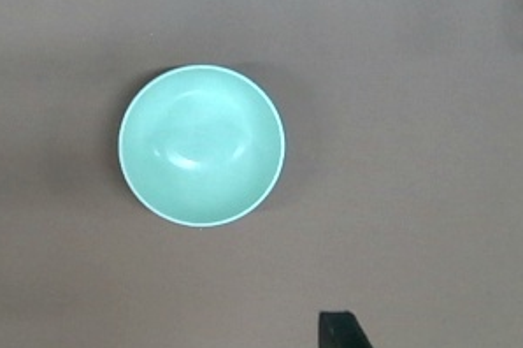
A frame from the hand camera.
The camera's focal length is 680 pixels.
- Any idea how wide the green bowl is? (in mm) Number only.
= 139
